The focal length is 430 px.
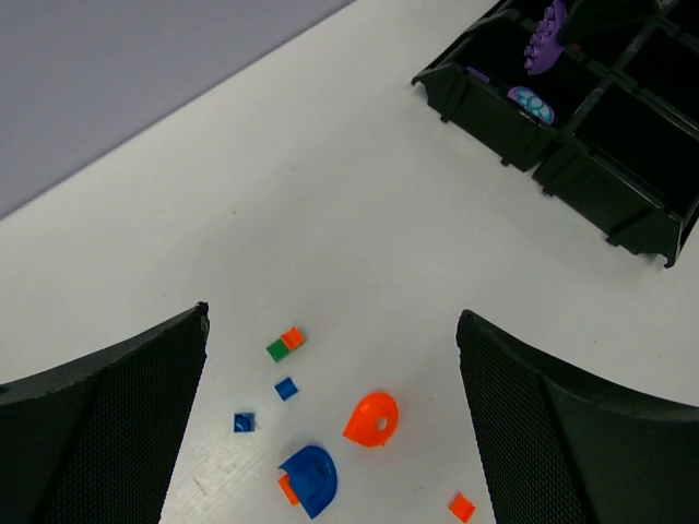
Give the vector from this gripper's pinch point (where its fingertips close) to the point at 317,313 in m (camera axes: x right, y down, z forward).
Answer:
(-0.024, 0.030, 0.265)

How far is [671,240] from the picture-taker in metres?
0.424

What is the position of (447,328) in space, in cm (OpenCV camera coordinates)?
(9.8, 6.3, 42.2)

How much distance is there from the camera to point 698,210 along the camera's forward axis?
1.531 ft

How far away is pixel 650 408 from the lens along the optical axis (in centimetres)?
6.6

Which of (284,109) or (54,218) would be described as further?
(284,109)

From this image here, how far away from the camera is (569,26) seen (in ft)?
1.216

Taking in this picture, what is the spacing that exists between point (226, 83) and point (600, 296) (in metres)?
0.486

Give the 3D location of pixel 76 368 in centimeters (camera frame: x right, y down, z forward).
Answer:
(-5.9, 2.2, 9.1)

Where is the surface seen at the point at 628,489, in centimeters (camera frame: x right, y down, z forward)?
(4.0, 3.2, 6.1)

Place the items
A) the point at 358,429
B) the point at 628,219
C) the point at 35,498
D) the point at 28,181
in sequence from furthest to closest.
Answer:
the point at 628,219 → the point at 28,181 → the point at 358,429 → the point at 35,498

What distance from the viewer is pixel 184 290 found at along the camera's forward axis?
409mm

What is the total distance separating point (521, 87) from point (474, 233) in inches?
7.72

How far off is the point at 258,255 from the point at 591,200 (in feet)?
1.184

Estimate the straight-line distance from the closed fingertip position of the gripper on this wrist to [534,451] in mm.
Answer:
79

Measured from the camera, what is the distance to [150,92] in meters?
0.441

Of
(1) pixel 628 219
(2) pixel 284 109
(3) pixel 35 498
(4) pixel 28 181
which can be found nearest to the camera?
(3) pixel 35 498

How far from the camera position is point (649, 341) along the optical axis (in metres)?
0.439

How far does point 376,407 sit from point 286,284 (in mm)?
144

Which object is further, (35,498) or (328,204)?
(328,204)

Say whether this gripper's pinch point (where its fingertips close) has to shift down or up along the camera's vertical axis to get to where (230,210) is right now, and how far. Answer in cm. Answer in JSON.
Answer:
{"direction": "up", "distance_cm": 7.5}

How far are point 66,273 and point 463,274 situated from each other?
0.392 m

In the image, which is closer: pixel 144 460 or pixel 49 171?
pixel 144 460

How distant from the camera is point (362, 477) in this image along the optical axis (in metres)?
0.365

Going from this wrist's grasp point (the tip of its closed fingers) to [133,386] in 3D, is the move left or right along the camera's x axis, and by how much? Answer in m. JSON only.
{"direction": "left", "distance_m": 0.044}

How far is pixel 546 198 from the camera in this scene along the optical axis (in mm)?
493

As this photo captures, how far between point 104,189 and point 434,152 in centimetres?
36.2
